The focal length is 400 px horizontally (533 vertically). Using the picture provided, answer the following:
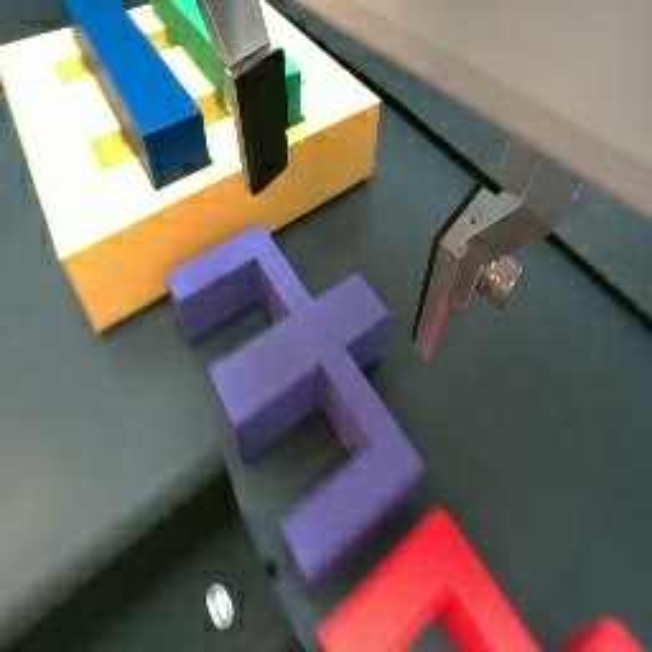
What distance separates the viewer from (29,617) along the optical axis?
13.8 cm

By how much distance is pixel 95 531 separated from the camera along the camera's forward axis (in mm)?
198

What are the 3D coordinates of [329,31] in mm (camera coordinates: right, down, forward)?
(12, -249, 447)

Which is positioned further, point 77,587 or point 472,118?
point 472,118

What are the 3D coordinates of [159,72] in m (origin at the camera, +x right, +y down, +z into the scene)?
(-0.104, -0.124, 0.257)

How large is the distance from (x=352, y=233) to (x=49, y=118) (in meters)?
0.23

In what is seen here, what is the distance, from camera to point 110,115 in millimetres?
282

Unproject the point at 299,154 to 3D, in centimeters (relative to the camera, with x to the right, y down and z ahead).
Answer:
(-1.4, -9.0, 27.7)

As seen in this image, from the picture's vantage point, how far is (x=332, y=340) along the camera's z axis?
0.724 feet

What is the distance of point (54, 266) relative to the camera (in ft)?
0.93

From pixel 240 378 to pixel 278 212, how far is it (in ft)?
0.40

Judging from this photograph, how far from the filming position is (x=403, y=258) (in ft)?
0.97

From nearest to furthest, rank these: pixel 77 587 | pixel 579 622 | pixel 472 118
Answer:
pixel 77 587 < pixel 579 622 < pixel 472 118

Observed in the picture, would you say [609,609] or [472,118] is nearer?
[609,609]

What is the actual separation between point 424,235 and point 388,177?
0.06m

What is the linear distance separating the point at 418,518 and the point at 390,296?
0.12m

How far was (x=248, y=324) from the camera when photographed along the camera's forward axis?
10.36 inches

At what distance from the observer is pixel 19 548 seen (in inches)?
7.60

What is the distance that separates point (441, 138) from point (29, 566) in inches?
14.72

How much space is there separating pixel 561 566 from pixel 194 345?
223 millimetres

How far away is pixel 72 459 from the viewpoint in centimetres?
21.5

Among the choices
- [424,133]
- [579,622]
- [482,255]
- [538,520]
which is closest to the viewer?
[482,255]

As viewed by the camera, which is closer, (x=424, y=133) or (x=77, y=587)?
(x=77, y=587)
